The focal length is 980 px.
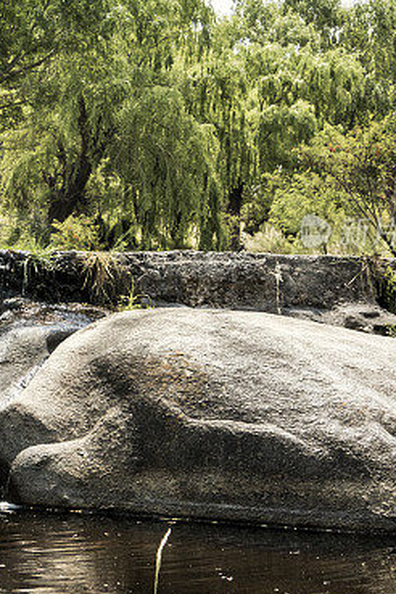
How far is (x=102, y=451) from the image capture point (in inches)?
300

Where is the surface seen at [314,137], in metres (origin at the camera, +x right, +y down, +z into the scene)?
(2.52, -3.46, 21.22)

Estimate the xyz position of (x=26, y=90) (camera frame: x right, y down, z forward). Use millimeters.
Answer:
(-4104, -4939, 22941)

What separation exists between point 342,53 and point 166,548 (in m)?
20.4

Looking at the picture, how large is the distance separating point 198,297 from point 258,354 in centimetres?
372

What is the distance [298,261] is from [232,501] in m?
4.87

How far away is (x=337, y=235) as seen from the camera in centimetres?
2042

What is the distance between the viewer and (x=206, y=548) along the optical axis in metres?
6.49

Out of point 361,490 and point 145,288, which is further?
point 145,288

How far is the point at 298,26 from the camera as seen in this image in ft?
97.0

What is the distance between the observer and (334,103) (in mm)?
23908

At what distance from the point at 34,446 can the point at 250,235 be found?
68.1 ft

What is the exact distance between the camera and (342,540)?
274 inches

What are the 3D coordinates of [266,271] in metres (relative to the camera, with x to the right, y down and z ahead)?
(0.79, -0.31, 11.51)

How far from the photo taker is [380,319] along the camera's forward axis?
11.7 m

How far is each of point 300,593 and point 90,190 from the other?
1738 centimetres

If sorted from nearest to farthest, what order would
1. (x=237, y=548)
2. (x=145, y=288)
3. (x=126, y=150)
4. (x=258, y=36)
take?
1. (x=237, y=548)
2. (x=145, y=288)
3. (x=126, y=150)
4. (x=258, y=36)

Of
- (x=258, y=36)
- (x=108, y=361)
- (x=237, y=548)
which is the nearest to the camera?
(x=237, y=548)

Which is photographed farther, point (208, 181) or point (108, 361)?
point (208, 181)

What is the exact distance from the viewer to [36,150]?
2123cm

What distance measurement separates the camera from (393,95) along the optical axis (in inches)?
1092

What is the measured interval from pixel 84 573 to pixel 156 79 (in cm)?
1633

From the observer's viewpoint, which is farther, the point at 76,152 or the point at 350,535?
the point at 76,152
